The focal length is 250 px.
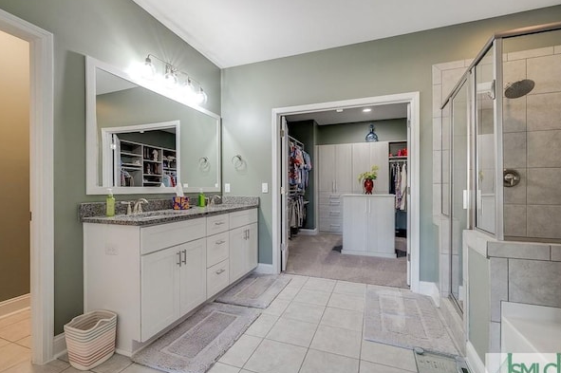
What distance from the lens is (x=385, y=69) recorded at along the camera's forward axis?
2.76 m

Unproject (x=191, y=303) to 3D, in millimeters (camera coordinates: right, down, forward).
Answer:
(-728, 955, 2004)

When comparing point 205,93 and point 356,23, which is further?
point 205,93

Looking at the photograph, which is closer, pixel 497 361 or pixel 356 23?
pixel 497 361

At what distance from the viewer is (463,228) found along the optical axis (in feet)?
6.04

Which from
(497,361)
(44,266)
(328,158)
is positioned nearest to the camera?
(497,361)

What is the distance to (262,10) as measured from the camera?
2332mm

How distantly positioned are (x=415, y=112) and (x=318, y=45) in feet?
4.34

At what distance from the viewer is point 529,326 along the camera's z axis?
1.15 meters

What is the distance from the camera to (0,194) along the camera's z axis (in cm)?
209

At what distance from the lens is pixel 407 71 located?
8.79 feet

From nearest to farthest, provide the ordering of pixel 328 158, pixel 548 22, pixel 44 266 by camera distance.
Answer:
1. pixel 44 266
2. pixel 548 22
3. pixel 328 158

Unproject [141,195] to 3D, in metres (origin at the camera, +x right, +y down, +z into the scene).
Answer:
(-1.26, 0.09, 2.25)

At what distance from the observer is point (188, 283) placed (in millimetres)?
1977

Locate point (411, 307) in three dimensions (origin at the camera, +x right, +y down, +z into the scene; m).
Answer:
(1.21, 1.12, 2.28)

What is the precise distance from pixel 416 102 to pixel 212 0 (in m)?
2.19

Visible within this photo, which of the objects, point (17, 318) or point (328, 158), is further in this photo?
point (328, 158)

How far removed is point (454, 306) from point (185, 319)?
219 cm

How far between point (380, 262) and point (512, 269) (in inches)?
98.5

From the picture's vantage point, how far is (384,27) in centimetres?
260

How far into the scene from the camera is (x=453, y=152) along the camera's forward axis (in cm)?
221

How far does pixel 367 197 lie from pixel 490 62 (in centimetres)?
272

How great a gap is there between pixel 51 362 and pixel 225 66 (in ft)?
10.9
